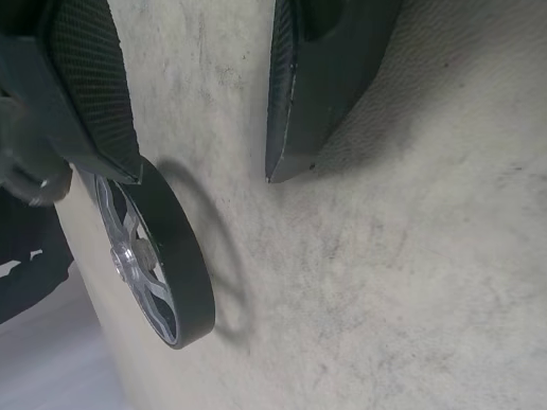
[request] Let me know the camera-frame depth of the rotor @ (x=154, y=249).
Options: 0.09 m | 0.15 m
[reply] 0.15 m
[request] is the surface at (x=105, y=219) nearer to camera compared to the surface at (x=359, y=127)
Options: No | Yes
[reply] No
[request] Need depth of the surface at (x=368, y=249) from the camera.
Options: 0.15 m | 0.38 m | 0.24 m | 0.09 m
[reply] 0.09 m
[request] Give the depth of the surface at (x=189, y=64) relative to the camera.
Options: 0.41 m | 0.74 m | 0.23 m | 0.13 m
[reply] 0.13 m
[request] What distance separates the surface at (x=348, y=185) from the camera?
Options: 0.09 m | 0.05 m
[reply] 0.09 m
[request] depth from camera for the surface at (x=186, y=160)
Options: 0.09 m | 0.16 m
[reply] 0.16 m
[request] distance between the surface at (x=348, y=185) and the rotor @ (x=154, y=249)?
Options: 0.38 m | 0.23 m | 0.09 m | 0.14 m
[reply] 0.09 m
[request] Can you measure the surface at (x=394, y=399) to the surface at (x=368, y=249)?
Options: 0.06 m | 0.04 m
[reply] 0.04 m
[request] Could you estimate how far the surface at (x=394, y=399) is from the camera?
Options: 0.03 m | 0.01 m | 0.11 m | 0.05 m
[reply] 0.11 m
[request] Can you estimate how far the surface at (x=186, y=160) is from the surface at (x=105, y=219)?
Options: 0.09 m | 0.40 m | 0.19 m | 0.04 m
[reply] 0.09 m
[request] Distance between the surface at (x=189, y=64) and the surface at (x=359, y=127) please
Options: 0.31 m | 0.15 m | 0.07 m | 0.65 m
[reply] 0.07 m
